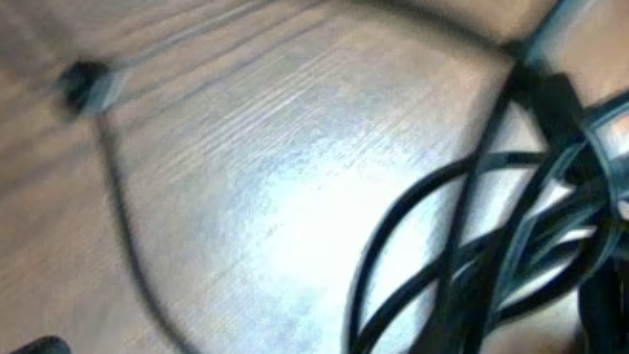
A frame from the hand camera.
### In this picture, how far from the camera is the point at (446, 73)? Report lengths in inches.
Approximately 14.8 inches.

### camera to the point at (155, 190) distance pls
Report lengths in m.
Close to 0.245 metres.

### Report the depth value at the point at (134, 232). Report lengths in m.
Estimated at 0.238 metres.

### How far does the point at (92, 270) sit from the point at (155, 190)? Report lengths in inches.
It's about 1.4 inches.

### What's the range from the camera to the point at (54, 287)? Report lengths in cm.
Maybe 21.8 centimetres.

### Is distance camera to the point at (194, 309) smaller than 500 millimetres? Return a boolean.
True

